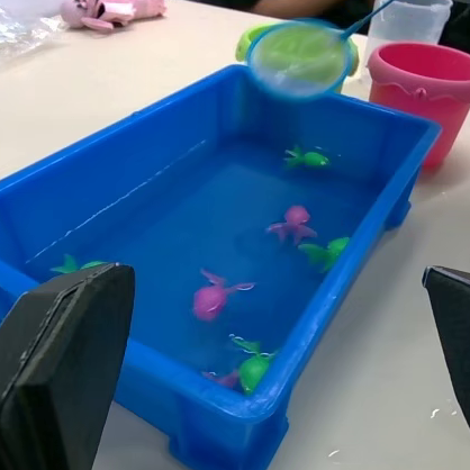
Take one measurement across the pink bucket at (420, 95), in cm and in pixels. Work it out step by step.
Actual span ≈ 10.9 cm
Edge pixels: (369, 62), (462, 122)
Span in pixels = sqrt((462 - 369)^2 + (122 - 62)^2) = 111 px
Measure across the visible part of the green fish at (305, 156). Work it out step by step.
Actual span ≈ 3.6 cm
Edge pixels: (288, 156), (325, 156)
Span in pixels = 325 - 288 = 37 px
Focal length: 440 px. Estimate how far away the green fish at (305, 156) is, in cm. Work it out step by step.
Depth = focal length * actual span / span in pixels = 440 * 3.6 / 37 = 42.8 cm
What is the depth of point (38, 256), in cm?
28.3
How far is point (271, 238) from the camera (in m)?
0.334
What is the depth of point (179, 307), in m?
0.277
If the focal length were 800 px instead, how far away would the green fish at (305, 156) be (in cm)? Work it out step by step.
Depth = focal length * actual span / span in pixels = 800 * 3.6 / 37 = 77.8 cm
